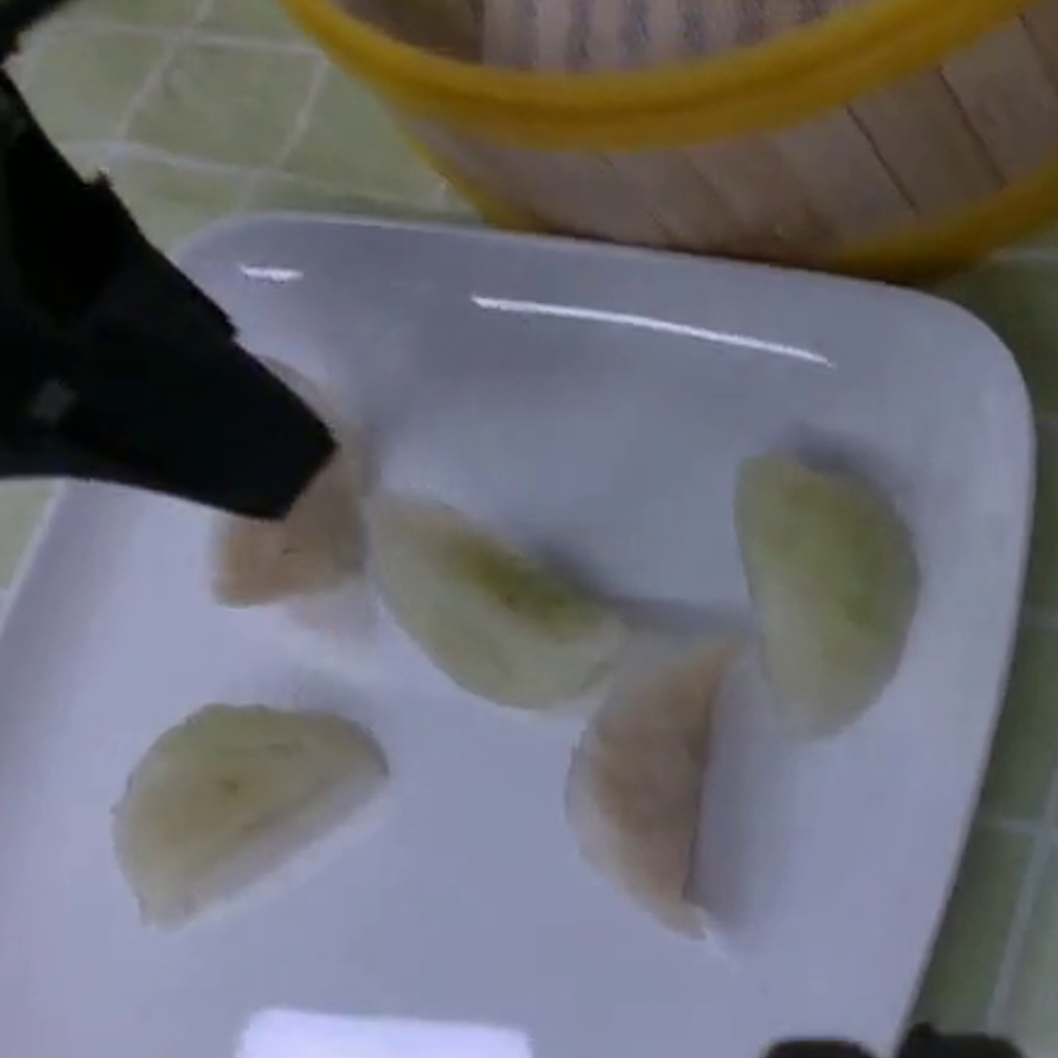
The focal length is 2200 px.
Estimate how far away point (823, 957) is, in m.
0.394
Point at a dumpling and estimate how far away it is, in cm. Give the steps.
Position in the image: (256, 772)
Edge pixels: (122, 865), (342, 719)
Size in pixels = √((342 − 122)² + (865 − 719)²) = 264 px
Real size ≈ 5.3 cm
Distance from the camera = focal length × real size / size in pixels = 2200 × 5.3 / 264 = 44.2 cm
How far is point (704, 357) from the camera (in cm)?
46.2
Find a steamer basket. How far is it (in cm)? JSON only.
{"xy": [860, 137], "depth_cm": 41.2}
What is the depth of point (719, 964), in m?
0.404
